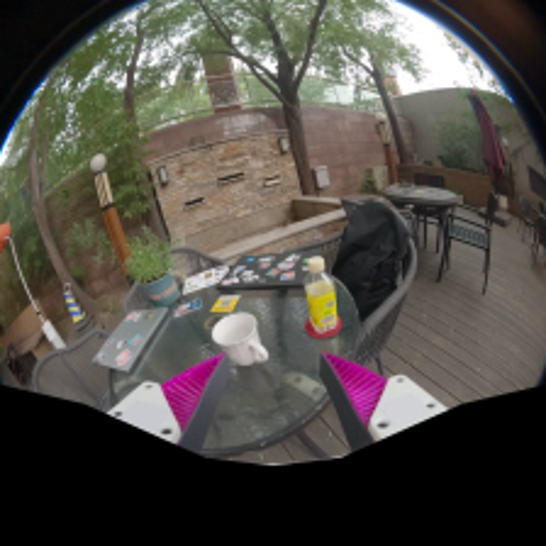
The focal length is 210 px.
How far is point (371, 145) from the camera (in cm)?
441.4
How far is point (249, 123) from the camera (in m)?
3.170
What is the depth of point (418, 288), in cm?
166.2
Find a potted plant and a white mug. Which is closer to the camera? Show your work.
Potted plant: at (149, 264), depth ≈ 72.1 cm
White mug: at (235, 335), depth ≈ 47.0 cm
Compare the depths: 47.0 < 72.1
Closer: white mug
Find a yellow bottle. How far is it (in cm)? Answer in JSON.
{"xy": [320, 286], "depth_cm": 43.9}
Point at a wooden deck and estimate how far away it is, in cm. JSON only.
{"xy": [439, 344], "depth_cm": 105.8}
